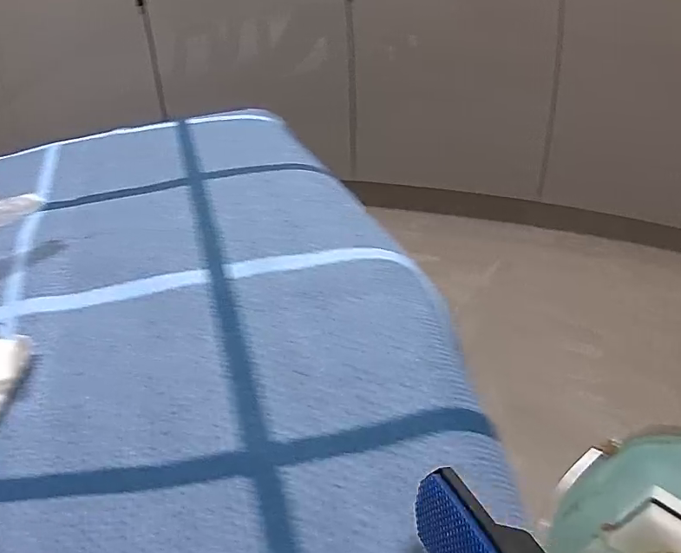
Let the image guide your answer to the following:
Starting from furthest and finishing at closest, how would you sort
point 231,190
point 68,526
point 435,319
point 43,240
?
1. point 231,190
2. point 43,240
3. point 435,319
4. point 68,526

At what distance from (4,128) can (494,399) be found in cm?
131.0

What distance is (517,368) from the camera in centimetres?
87.7

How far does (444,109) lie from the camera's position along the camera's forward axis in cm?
105.9

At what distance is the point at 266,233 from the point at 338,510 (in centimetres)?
15.8

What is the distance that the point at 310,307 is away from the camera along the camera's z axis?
22.9 cm

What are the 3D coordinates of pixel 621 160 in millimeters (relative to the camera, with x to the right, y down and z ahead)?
(635, -260, 1050)

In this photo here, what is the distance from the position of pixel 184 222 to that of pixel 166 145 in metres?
0.12

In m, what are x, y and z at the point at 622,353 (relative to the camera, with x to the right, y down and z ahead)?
(0.545, 0.127, 0.909)

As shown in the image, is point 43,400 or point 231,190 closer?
point 43,400

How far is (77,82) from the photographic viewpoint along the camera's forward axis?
1.09 m

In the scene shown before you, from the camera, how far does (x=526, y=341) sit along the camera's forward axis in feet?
3.05

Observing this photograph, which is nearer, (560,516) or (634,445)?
(560,516)

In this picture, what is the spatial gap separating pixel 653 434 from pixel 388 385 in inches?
8.05

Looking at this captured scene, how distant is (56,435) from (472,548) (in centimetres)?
15.4

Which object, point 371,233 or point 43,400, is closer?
point 43,400

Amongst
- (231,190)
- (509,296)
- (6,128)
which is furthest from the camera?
(6,128)

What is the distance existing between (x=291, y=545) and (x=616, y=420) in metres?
0.82

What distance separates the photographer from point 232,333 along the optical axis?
0.22 meters

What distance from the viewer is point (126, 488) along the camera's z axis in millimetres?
157

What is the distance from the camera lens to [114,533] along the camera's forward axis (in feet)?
0.47

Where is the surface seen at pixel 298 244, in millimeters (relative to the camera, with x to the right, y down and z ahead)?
(-21, -16, 267)

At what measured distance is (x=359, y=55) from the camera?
101.1cm
